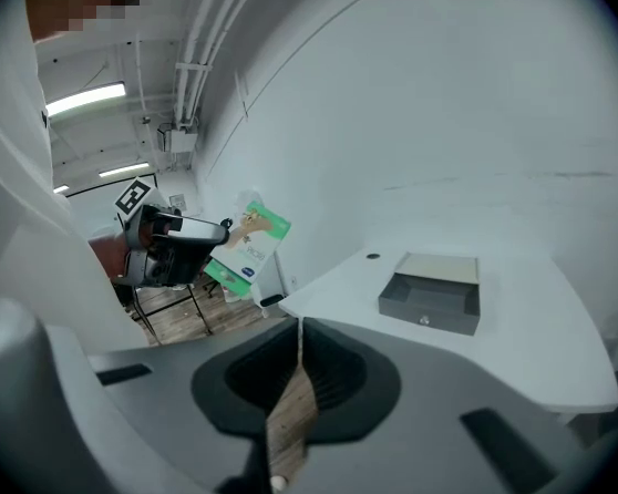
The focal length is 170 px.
The distance between the lens and the spot at 259,314 is 176.4 cm.
From the camera, the spot at 175,150 is more distant than the spot at 449,225 by 210.4 cm.
The estimated depth of the container at 430,292 from the camera is 41.7 cm.
The actual distance between the spot at 306,103 and the package at 246,244 is close to 112.9 cm.
Of the spot at 353,250 and the package at 246,244, nearest the camera position is the package at 246,244.
The distance between the lens and the spot at 306,103 is 86.7 cm.
The real-world distance between the container at 430,292 and the spot at 175,150 is approximately 455.6 cm.
